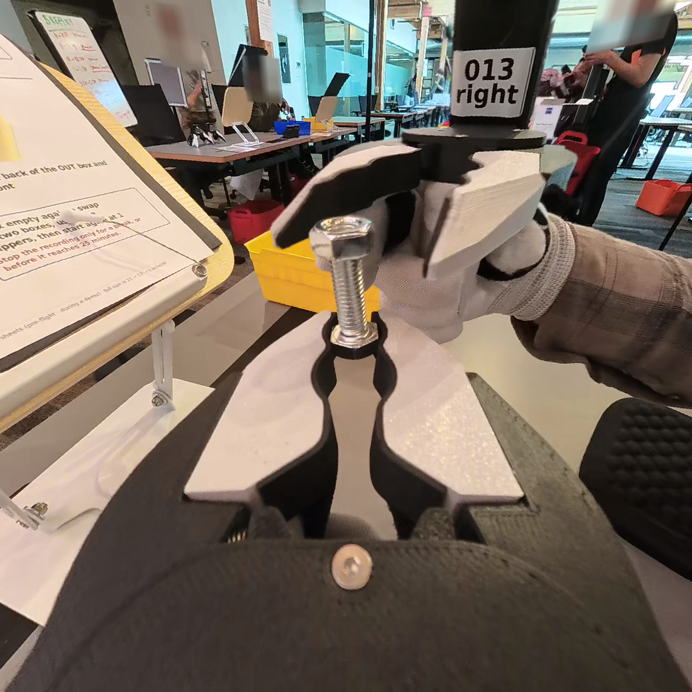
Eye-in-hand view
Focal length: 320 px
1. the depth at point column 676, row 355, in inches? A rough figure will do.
Point column 676, row 355 is at a depth of 9 inches.
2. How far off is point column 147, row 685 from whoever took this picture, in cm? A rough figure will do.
Seen from the camera, point column 147, row 685 lies at a depth of 4 centimetres.
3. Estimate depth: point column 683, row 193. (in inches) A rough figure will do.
Seen from the camera, point column 683, row 193 lies at a depth of 128 inches.
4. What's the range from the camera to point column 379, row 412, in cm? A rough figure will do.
Along the camera's viewing axis, point column 379, row 412 is 8 centimetres out.
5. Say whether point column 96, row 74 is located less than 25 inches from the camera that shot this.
nope
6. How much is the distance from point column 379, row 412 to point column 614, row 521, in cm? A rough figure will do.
The straight-line distance between point column 379, row 412 and point column 614, row 521 is 32 centimetres.
